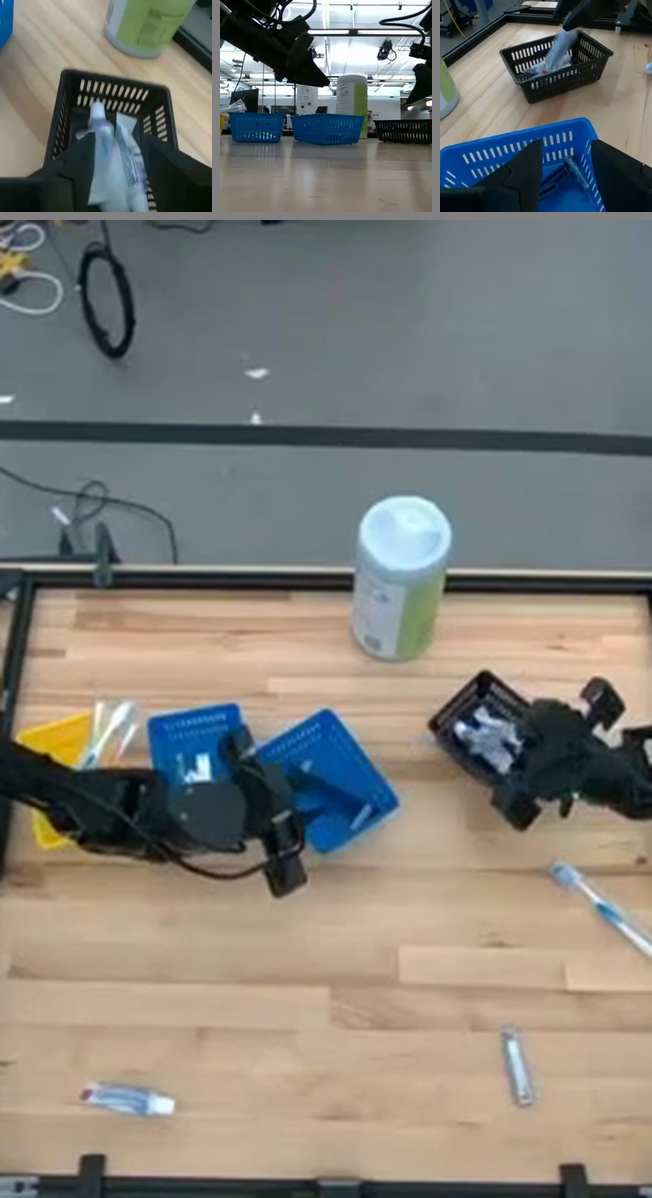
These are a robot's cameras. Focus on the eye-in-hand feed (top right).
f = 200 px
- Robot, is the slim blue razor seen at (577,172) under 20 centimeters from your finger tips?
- yes
